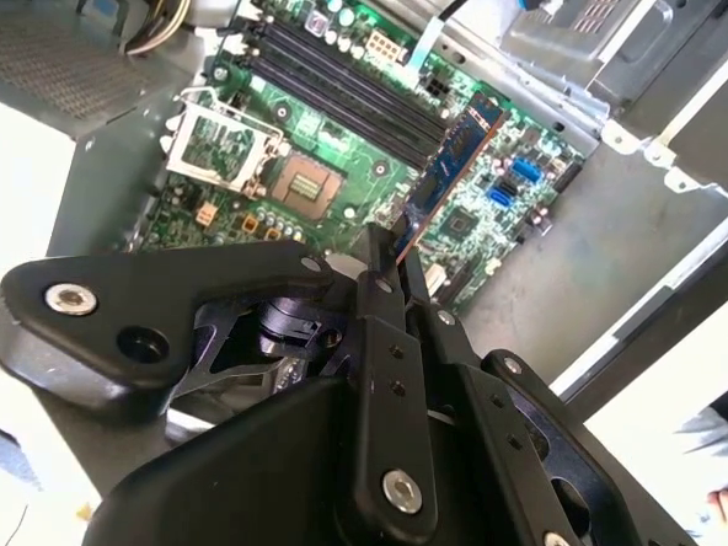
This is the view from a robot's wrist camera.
Please tell me the depth of the spot at column 700, row 433 as seen from the camera.
A) 91 centimetres B) 128 centimetres
A
The spot at column 597, row 140: how much farther than the spot at column 608, row 46?
A) 15 centimetres B) 27 centimetres
A
how much further back is the spot at column 660, row 483 compared to the spot at column 471, row 456
A) 49 centimetres B) 87 centimetres
B
Estimate how far from the lens the spot at column 696, row 47 is.
A) 17 centimetres B) 30 centimetres
B
What depth does the camera see the spot at column 333, row 394 at?
A) 16 centimetres B) 8 centimetres
B
